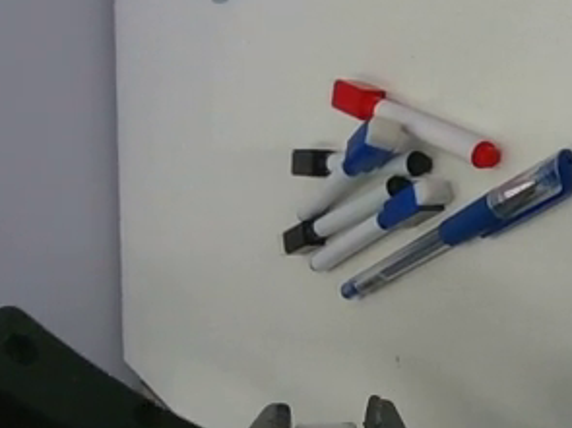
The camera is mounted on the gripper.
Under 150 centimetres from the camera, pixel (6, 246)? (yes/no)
Yes.
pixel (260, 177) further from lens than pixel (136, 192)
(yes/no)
No.
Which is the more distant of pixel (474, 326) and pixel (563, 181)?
Pixel (474, 326).
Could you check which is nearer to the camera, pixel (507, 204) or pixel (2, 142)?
Pixel (507, 204).
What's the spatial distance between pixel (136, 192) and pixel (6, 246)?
14.3 centimetres.
